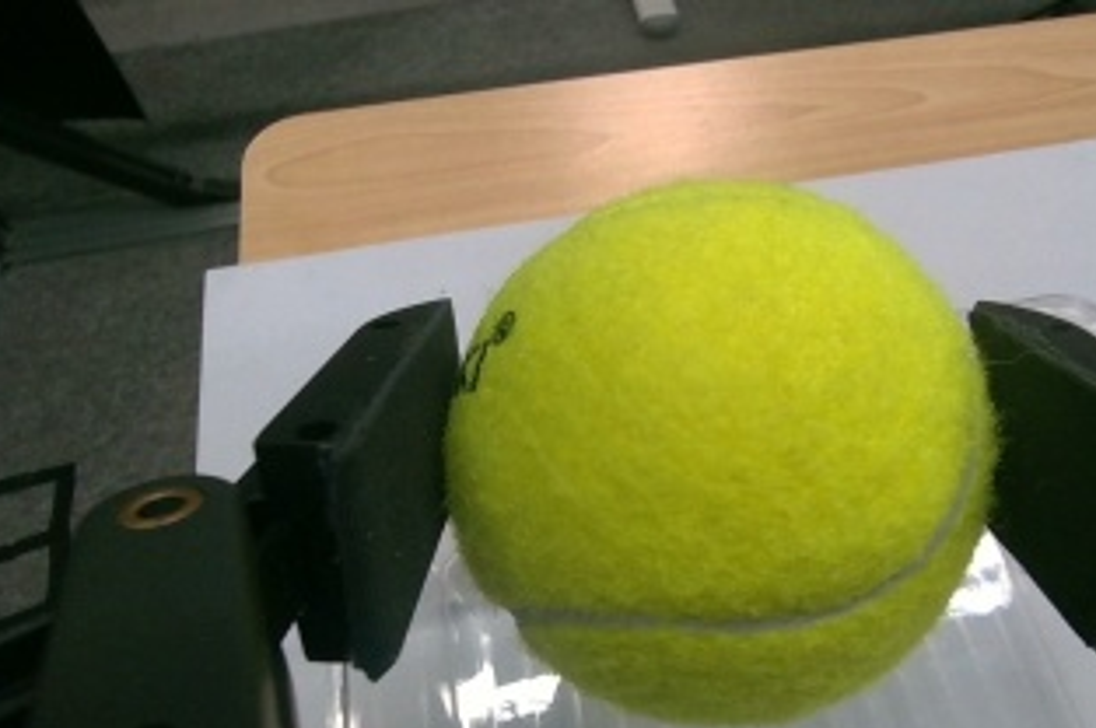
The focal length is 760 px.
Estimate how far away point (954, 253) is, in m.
0.265
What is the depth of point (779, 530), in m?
0.079
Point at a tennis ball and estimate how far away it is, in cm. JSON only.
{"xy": [719, 446], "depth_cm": 7.9}
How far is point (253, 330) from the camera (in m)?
0.240
